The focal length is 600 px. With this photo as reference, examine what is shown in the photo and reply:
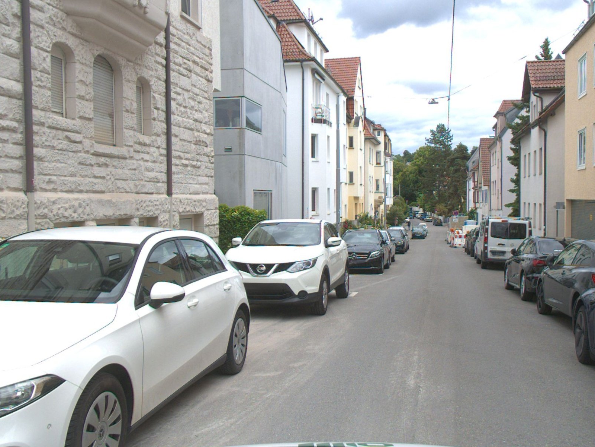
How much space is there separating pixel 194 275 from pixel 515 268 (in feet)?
38.6

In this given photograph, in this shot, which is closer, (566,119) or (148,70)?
(148,70)

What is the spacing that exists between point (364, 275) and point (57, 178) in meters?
11.8

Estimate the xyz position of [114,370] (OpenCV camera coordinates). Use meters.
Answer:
(-1.03, 0.78, 3.41)

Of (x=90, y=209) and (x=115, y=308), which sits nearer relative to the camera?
(x=115, y=308)

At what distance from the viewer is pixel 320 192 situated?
37336 mm

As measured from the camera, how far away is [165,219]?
12.8 m

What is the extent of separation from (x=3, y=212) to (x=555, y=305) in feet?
29.1

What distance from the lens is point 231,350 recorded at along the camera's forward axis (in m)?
5.73

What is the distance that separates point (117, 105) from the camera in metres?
11.4

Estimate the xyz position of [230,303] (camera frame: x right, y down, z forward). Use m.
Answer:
(-0.61, 0.70, 5.56)

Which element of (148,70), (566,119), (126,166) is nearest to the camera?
(126,166)

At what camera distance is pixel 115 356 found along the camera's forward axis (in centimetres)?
346

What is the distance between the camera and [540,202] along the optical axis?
32911 mm

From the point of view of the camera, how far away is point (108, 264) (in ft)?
20.5

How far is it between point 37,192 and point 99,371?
6.30m

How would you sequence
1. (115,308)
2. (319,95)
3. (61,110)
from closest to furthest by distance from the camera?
1. (115,308)
2. (61,110)
3. (319,95)

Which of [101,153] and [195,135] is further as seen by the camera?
[195,135]

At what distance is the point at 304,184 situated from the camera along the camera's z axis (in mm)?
36187

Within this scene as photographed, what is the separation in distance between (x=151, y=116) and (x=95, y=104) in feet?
6.48

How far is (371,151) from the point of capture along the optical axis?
71916mm

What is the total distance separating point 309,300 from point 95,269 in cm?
467

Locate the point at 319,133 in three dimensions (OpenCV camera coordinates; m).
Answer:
(1.39, -5.32, 37.16)
